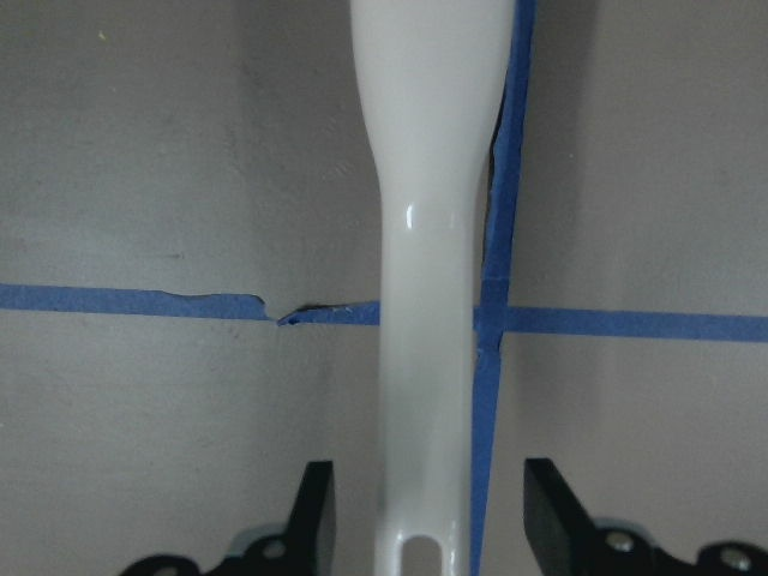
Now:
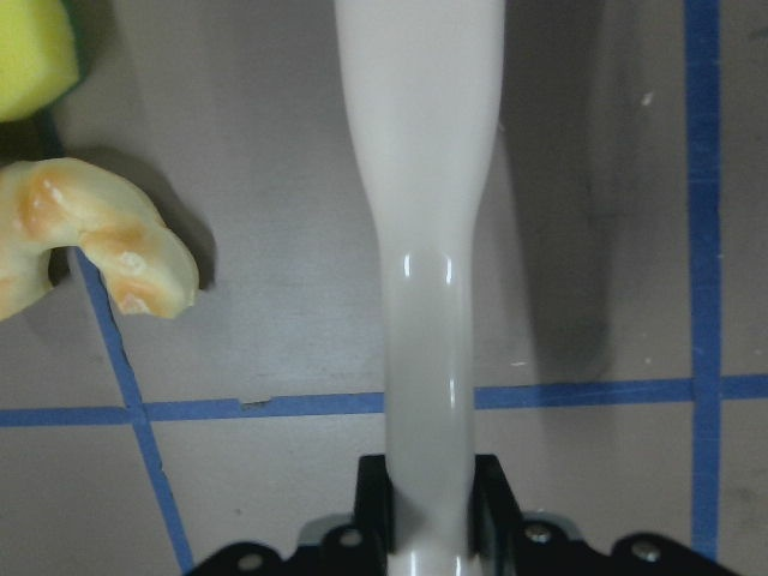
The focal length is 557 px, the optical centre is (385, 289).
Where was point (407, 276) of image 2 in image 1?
moved
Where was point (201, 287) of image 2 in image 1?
out of view
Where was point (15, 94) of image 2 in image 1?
out of view
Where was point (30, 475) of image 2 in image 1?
out of view
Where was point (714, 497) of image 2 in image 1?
out of view
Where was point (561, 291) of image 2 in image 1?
out of view
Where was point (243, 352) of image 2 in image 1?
out of view
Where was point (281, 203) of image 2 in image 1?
out of view
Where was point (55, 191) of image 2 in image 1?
out of view
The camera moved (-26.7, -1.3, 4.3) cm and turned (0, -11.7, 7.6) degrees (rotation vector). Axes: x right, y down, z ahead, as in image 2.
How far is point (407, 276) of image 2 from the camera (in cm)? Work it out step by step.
Same point in image 1: it moved, so can't triangulate
Depth ≈ 13.4 cm
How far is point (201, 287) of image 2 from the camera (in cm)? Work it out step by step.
Same point in image 1: out of view, so can't triangulate
Depth ≈ 23.6 cm
